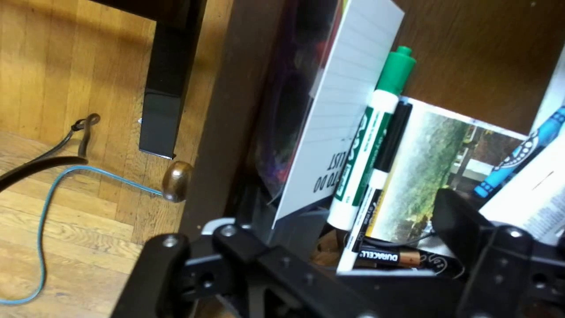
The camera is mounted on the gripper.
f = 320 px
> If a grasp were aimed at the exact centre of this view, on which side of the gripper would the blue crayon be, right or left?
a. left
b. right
b
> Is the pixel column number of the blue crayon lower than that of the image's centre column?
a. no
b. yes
a
